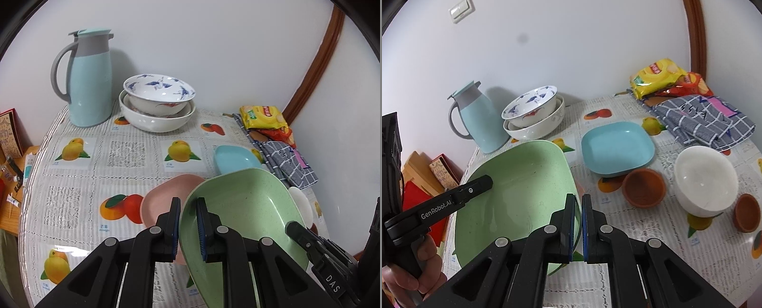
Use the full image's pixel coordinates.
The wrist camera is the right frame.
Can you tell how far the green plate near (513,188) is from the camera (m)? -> 0.17
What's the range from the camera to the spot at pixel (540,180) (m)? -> 0.17
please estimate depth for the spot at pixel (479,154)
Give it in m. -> 0.50
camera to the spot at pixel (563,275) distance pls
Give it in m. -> 0.18
